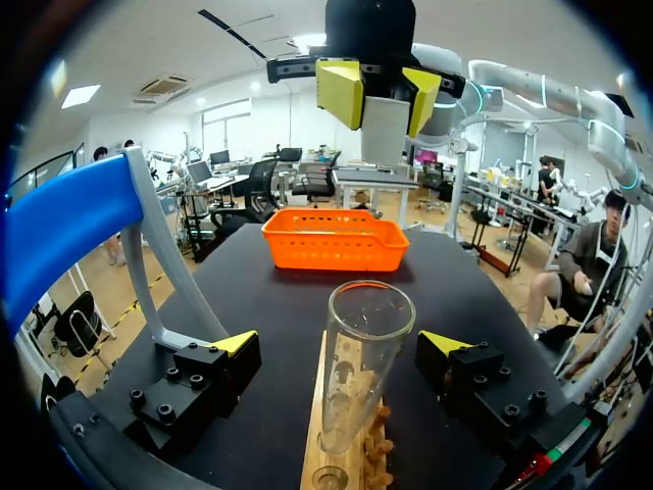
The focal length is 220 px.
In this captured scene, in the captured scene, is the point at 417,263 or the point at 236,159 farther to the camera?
the point at 236,159

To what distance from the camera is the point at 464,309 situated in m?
0.339

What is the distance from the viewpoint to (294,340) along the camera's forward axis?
0.290m

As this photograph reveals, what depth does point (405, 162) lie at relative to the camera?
15.096 ft

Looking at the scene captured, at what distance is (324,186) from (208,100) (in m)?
4.061

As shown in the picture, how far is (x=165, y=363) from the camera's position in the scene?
20.9cm

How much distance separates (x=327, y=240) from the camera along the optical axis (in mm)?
401

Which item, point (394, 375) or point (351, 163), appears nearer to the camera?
point (394, 375)

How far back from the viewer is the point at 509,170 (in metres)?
3.810

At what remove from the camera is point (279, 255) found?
42.9cm

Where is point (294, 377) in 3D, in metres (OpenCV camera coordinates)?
(-0.053, 0.151, 0.236)

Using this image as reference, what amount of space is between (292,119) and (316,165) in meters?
2.005

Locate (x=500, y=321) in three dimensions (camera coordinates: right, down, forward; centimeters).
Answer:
(30.4, 12.2, 30.4)

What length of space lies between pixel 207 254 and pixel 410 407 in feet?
7.781

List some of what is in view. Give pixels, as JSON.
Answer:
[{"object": "rack", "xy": [354, 463]}]

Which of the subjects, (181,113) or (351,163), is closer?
(351,163)

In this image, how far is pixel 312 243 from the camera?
40.6 cm

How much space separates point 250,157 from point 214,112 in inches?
74.15
